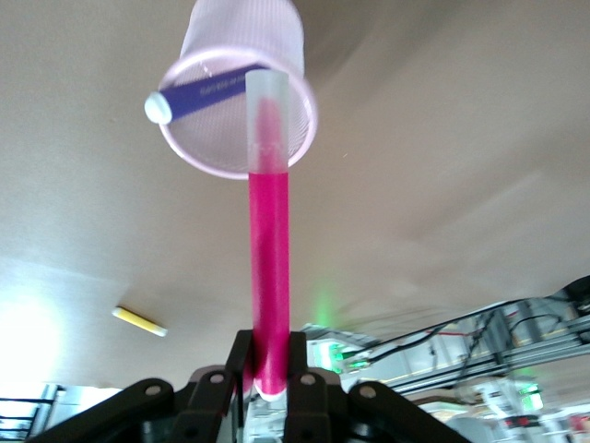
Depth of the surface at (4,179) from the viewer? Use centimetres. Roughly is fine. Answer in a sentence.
The camera sees the surface at (4,179) at a depth of 36 cm.
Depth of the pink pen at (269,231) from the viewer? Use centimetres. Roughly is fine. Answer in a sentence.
The camera sees the pink pen at (269,231) at a depth of 13 cm.
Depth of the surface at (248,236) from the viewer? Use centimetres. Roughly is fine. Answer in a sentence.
The camera sees the surface at (248,236) at a depth of 46 cm.
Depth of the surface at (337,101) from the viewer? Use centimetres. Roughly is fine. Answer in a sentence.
The camera sees the surface at (337,101) at a depth of 30 cm.
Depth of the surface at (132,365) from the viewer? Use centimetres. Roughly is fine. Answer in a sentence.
The camera sees the surface at (132,365) at a depth of 91 cm.
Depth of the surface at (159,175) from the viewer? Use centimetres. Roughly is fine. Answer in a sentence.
The camera sees the surface at (159,175) at a depth of 37 cm.
